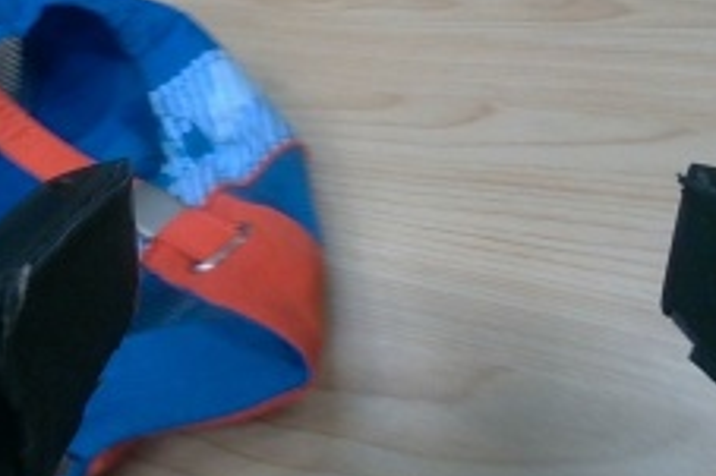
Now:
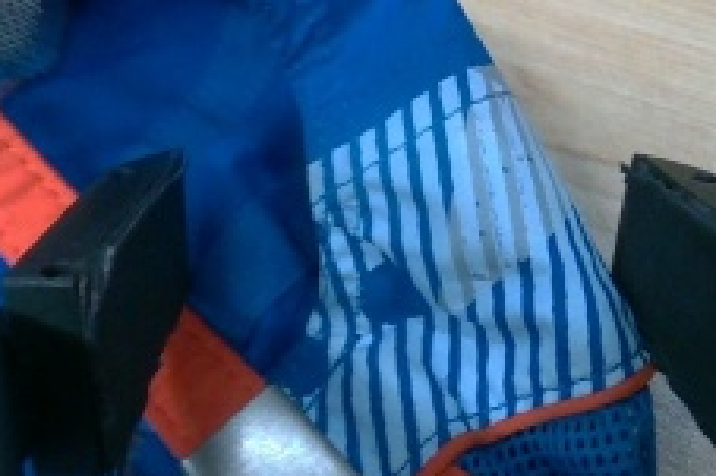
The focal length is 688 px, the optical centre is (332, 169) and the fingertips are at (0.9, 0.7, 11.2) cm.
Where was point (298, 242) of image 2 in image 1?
[149, 138]
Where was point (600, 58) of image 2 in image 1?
[305, 67]
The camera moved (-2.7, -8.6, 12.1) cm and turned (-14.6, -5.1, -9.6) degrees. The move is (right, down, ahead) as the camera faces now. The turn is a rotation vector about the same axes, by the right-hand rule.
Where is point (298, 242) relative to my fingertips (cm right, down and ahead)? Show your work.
In image 1: (149, 138)
Lens distortion: small
Without the rotation = (149, 138) rotated by (14.6, 5.1, 9.6) degrees = (229, -67)
Disparity in y = -67 − 242 = -309 px
Pixels from centre = -67 − 169 = -236 px
Depth = (focal length × move down − pixels from centre × move ahead) ÷ disparity = (688 × (-8.6) − (-236) × 12.1) ÷ (-309) = (-5916.8 − (-2855.6)) ÷ (-309) = -3061.2 ÷ (-309) = 9.9 cm
Right of the camera = (x − centre x) × depth ÷ focal length = (298 − 332) × 9.9 ÷ 688 = -0.5 cm
Down from the camera = (y − centre y) × depth ÷ focal length = (242 − 169) × 9.9 ÷ 688 = 1.1 cm
Offset = (right, down, depth) − fingertips = (-0.5, 1.1, 9.9) − (0.9, 0.7, 11.2) = (-1.4, 0.4, -1.3) cm
Would the fingertips close on that exact spot? yes
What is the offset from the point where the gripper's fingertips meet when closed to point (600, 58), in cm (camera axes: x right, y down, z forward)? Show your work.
In image 1: (305, 67)
Lens distortion: small
Without the rotation = (305, 67) rotated by (14.6, 5.1, 9.6) degrees = (401, -121)
Disparity in x = 401 − 600 = -199 px
Pixels from centre = 401 − 332 = 69 px
Depth = (focal length × move right − pixels from centre × move ahead) ÷ disparity = (688 × (-2.7) − 69 × 12.1) ÷ (-199) = (-1857.6 − 834.9) ÷ (-199) = -2692.5 ÷ (-199) = 13.5 cm
Right of the camera = (x − centre x) × depth ÷ focal length = (600 − 332) × 13.5 ÷ 688 = 5.3 cm
Down from the camera = (y − centre y) × depth ÷ focal length = (58 − 169) × 13.5 ÷ 688 = -2.2 cm
Offset = (right, down, depth) − fingertips = (5.3, -2.2, 13.5) − (0.9, 0.7, 11.2) = (4.4, -2.9, 2.3) cm
Would the fingertips close on that exact spot? no
